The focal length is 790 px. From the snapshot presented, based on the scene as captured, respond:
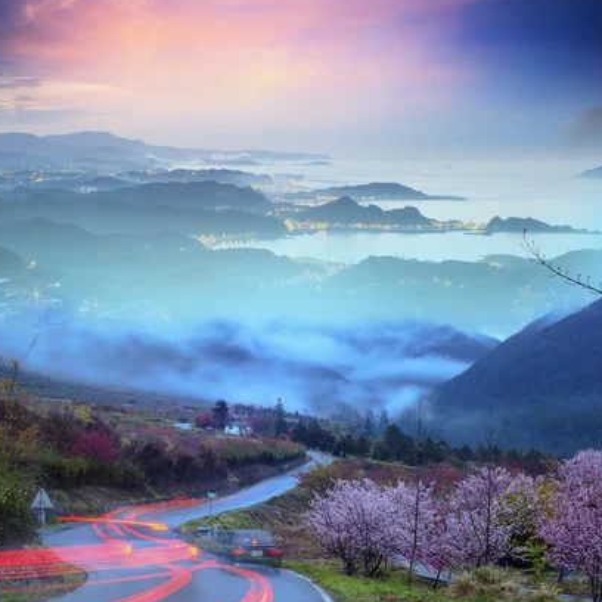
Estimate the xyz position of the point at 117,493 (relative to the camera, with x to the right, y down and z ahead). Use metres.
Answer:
(-11.51, 12.08, 48.56)

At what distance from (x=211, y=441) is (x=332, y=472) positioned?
67.0 feet

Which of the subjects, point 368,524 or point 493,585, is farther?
point 368,524

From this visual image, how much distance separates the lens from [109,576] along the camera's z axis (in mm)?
18804

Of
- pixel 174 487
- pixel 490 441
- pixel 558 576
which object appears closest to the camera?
pixel 490 441

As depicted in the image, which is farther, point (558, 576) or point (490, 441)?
point (558, 576)

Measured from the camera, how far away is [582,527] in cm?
2243

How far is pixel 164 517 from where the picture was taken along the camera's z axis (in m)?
43.9

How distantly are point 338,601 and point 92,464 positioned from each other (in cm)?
3512

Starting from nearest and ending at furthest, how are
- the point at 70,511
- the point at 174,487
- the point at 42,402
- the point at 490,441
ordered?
the point at 490,441, the point at 70,511, the point at 174,487, the point at 42,402

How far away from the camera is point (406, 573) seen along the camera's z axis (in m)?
27.5

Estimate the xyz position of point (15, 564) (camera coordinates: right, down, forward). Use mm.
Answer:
(-5600, 5168, 15004)

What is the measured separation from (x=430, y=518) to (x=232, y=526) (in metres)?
16.4

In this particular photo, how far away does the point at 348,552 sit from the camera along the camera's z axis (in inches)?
994

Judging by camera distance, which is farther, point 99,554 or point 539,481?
point 539,481

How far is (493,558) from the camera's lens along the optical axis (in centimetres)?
2750

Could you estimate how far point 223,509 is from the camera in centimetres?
5012

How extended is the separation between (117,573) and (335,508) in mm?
7844

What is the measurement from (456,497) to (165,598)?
19773 millimetres

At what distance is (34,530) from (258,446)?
60640 mm

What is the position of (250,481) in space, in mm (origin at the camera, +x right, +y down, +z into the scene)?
(-4490, 15968, 69020)

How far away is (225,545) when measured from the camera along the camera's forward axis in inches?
1049

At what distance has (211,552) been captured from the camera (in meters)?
27.9
